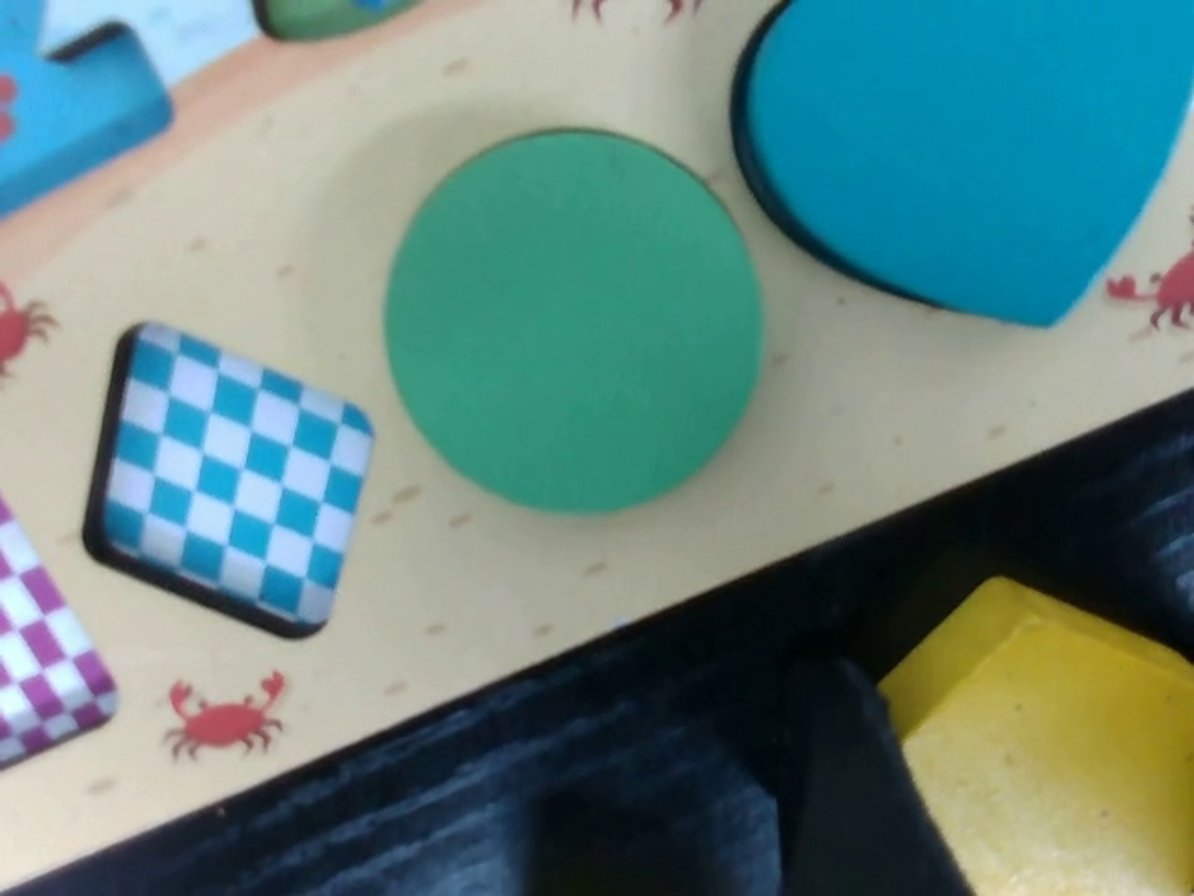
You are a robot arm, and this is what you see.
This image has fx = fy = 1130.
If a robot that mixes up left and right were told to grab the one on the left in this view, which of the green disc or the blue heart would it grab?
The blue heart
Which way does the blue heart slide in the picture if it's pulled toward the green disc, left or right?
Left
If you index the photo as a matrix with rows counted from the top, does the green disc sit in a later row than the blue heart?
Yes
